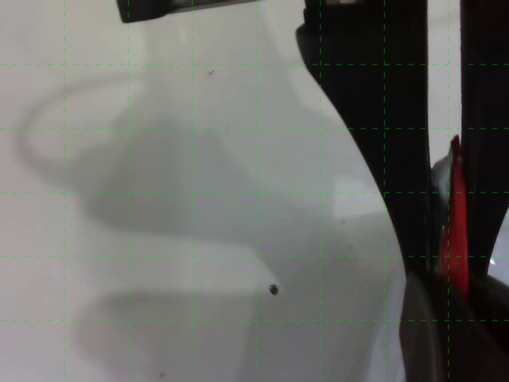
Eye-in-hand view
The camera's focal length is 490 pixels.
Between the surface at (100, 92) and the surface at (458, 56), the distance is 183 mm.
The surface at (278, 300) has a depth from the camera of 221 mm.
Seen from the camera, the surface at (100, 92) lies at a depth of 234 mm.
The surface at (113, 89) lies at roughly 236 mm from the camera.
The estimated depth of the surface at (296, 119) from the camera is 243 mm.
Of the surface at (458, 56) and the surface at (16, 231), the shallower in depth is the surface at (16, 231).
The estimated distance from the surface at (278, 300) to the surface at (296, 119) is 89 mm.
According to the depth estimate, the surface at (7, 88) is 227 mm from the camera.
